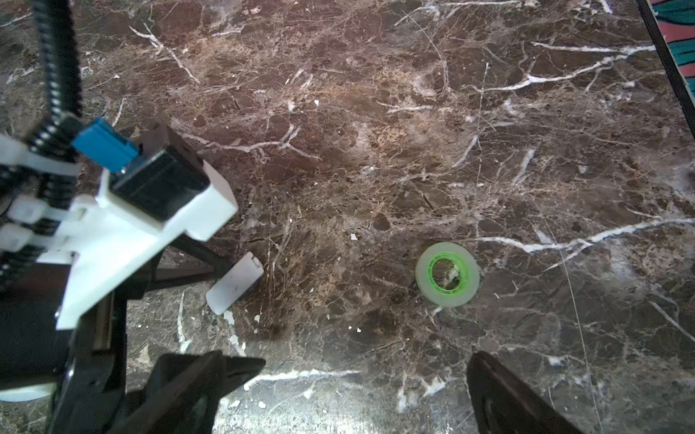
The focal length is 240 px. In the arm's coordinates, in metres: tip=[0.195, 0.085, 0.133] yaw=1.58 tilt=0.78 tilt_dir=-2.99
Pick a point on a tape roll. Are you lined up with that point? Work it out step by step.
Tape roll: pixel (447, 273)
Spot straight below the gripper: (363, 332)
Error right in the picture ≈ 0.075 m
Error up in the picture ≈ 0.044 m
Picture right, in the arm's axes = (cos(yaw), sin(yaw)) = (cos(1.58), sin(1.58)) = (-0.009, 1.000)
Picture up, in the arm's axes = (-sin(yaw), cos(yaw)) = (-1.000, -0.009)
Move = error right · picture right + error up · picture up = 0.075 · (-0.009, 1.000) + 0.044 · (-1.000, -0.009) = (-0.045, 0.075) m
New position = tip + move = (0.195, 0.085) + (-0.045, 0.075) = (0.150, 0.160) m
Length of the move = √((-0.045)² + 0.075²) = 0.087 m
Lined up (within 0.02 m)? 0.087 ≥ 0.02, so no
